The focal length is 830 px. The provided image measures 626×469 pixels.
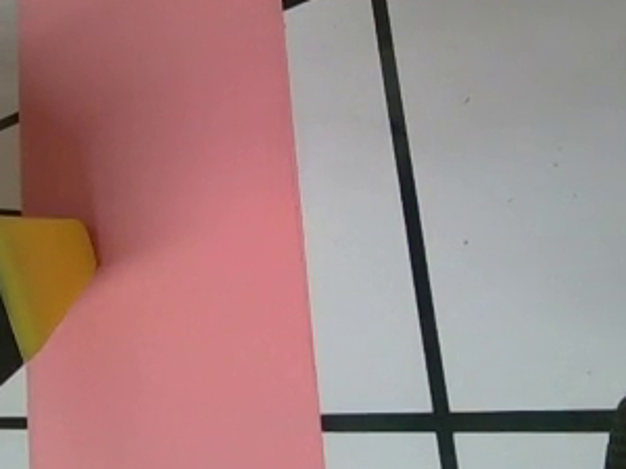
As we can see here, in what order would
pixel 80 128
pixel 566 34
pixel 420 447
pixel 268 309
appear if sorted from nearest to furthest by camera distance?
pixel 566 34
pixel 420 447
pixel 268 309
pixel 80 128

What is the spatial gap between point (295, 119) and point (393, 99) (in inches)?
1.10

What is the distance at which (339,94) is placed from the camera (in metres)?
0.189

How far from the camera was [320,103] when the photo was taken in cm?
19.3

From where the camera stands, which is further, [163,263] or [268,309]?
[163,263]

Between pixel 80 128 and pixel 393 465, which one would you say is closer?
pixel 393 465

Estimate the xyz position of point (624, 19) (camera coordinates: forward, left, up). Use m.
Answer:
(0.150, -0.057, 0.039)

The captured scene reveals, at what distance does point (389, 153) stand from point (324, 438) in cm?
6.7

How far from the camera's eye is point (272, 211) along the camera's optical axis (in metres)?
0.202

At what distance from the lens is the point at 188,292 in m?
0.220

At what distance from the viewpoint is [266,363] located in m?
0.204

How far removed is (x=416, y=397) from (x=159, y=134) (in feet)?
0.334

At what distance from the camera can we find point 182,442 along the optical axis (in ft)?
0.727

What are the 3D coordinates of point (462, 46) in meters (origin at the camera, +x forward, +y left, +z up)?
(0.170, -0.031, 0.039)

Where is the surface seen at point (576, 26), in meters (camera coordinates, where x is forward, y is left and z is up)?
(0.155, -0.050, 0.040)

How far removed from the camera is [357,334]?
0.615 feet

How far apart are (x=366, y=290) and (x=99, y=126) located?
0.106 meters

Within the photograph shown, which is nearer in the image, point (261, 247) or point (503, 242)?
point (503, 242)

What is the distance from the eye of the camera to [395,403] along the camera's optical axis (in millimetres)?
182

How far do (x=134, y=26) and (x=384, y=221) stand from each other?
10.3 cm

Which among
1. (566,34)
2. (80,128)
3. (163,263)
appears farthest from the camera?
(80,128)

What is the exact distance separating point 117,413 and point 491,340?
11.9cm

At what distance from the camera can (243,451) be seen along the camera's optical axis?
0.684ft
